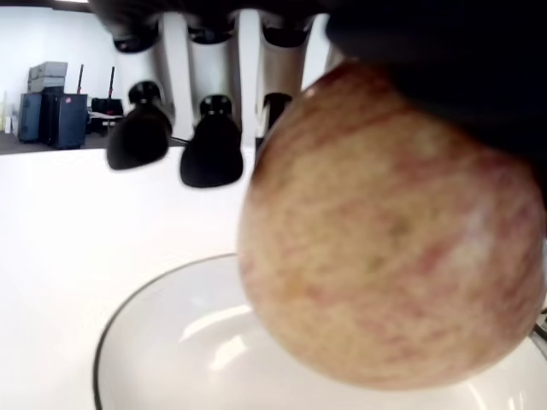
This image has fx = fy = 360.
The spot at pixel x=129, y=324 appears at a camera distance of 12.2 cm.
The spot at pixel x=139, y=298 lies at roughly 13.3 cm from the camera.
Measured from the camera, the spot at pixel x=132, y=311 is 12.7 cm away.
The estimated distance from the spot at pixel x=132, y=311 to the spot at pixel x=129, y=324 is 0.6 cm.
